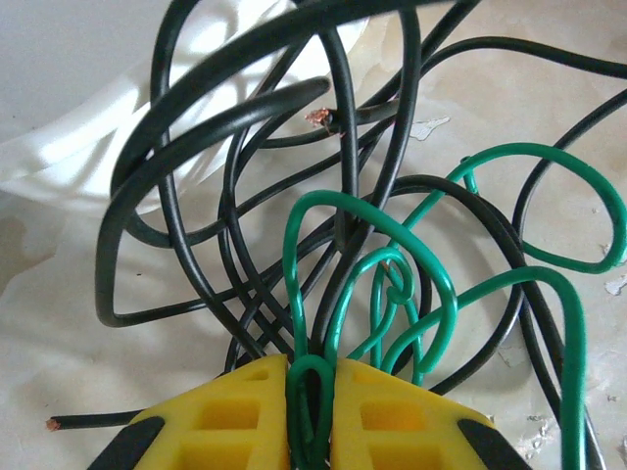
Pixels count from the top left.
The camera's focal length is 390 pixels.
In camera coordinates, the spot at pixel column 66, row 321 has a depth of 13cm.
The scene depth at the spot at pixel column 158, row 297 is 13cm.
The direct distance between the spot at pixel column 158, row 297 and the spot at pixel column 424, row 411 works out to 9cm.
From the lens, the spot at pixel column 28, row 208 is about 14cm away.
The range from the camera to the spot at pixel column 437, row 103 is 14cm.
From the lens, the spot at pixel column 424, row 411 is about 7cm away.
Measured from the camera, the spot at pixel column 410, row 82 is 7cm away.
The estimated depth of the spot at pixel column 131, row 243 from the camera is 13cm.
